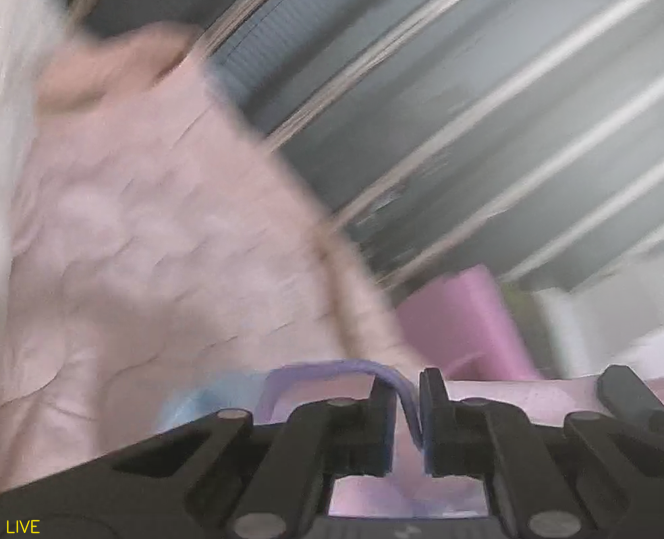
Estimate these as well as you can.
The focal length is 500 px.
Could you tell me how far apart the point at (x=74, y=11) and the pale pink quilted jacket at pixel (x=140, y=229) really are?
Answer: About 299 millimeters apart.
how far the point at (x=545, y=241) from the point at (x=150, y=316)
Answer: I get 576 millimeters.
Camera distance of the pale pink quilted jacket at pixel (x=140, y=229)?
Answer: About 379 millimeters from the camera.
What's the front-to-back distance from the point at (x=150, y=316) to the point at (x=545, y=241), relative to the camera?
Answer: My estimate is 362 millimeters.
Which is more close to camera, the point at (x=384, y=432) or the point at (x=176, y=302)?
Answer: That would be the point at (x=384, y=432).
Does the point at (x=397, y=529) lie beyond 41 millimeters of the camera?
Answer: Yes.
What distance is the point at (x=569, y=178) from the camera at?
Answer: Somewhere near 639 millimeters.
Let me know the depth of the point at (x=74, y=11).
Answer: The point at (x=74, y=11) sits about 458 millimeters away.
